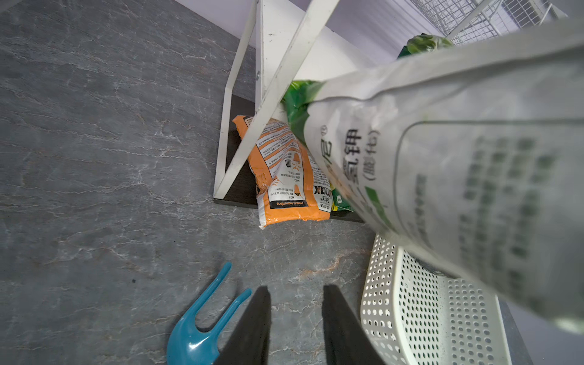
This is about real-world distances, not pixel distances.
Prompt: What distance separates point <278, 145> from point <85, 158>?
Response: 21.9 centimetres

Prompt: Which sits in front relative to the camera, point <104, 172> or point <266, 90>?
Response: point <266, 90>

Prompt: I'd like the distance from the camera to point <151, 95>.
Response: 30.1 centimetres

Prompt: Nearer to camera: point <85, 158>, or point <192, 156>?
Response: point <85, 158>

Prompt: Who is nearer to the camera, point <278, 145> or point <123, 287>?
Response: point <123, 287>

